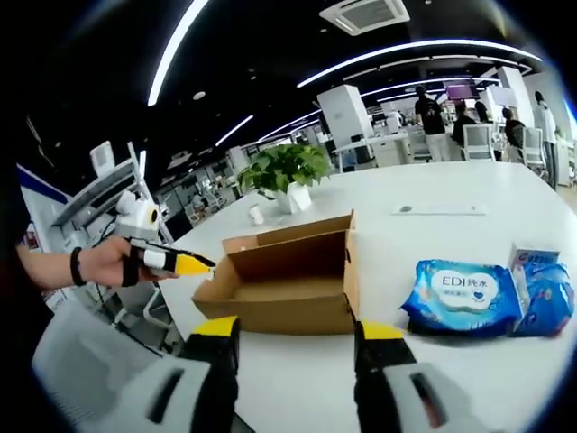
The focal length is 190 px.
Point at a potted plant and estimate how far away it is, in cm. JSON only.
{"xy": [283, 170], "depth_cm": 68.6}
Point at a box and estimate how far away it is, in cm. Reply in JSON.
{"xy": [287, 280], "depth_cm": 40.8}
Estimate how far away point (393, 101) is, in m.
4.488
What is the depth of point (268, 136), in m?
5.159
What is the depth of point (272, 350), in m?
0.257
